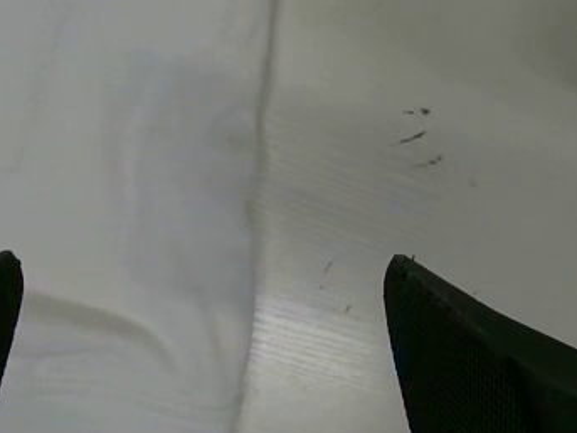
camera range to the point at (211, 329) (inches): 11.7
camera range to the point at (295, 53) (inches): 10.2
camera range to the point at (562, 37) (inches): 10.9
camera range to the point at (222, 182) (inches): 10.8
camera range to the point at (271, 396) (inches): 12.4
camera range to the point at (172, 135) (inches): 10.4
